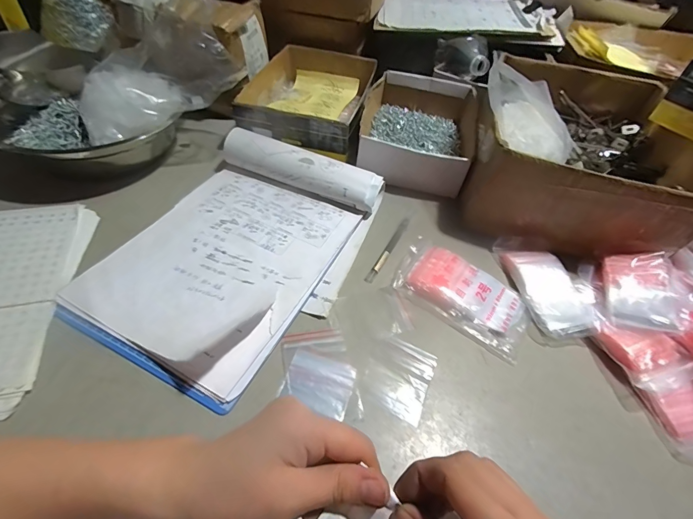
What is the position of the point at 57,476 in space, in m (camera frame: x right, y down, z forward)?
(-0.176, 0.132, 0.215)

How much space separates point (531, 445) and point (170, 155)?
58.1 centimetres

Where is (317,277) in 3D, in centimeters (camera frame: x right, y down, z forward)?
(-3.3, 2.0, 39.7)

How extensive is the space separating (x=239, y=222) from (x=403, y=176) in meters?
0.243

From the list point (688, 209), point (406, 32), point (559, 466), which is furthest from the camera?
point (406, 32)

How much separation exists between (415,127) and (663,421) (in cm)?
49.5

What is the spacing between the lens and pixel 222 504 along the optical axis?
0.660ft

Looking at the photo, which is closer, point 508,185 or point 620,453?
point 620,453

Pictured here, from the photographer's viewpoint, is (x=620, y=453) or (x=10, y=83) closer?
(x=620, y=453)

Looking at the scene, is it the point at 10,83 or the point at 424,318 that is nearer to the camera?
the point at 424,318

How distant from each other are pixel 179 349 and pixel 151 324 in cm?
4.3

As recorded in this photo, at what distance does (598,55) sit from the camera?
2.182 feet

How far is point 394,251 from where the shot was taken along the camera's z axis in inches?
17.25

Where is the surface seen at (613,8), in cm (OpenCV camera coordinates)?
(56.8, -53.5, 75.2)

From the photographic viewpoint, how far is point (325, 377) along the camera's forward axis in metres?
0.327

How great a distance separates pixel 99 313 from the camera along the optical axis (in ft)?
1.149

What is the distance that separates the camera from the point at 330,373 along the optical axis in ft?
1.083

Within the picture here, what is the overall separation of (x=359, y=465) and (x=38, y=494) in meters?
0.190

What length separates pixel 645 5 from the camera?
29.20 inches

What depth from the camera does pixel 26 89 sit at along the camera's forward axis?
48.7 cm

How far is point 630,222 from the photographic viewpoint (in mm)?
399

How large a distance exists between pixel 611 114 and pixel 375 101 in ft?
1.313

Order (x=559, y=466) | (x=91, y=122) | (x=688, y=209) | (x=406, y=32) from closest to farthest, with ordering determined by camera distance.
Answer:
(x=559, y=466), (x=688, y=209), (x=91, y=122), (x=406, y=32)
